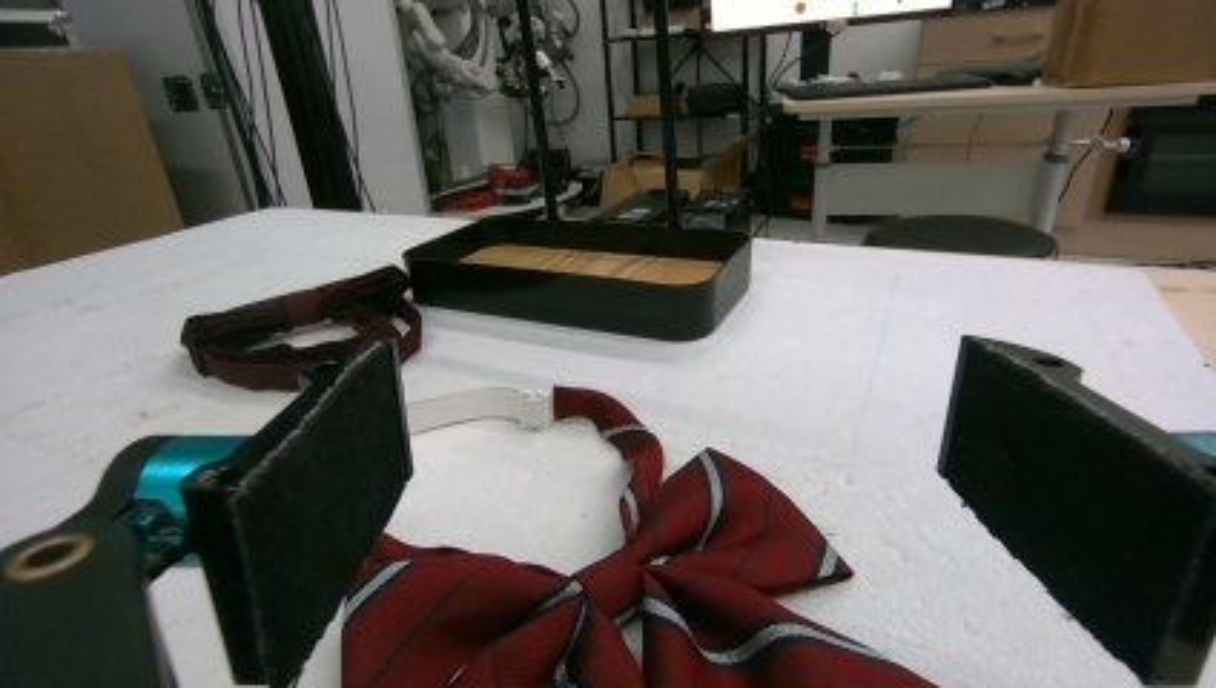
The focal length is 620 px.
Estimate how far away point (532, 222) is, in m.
0.432
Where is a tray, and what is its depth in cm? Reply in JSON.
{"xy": [686, 265], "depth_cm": 37.5}
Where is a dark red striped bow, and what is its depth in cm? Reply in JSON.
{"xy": [463, 617], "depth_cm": 14.9}
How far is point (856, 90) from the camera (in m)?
1.300
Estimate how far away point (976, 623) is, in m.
0.152
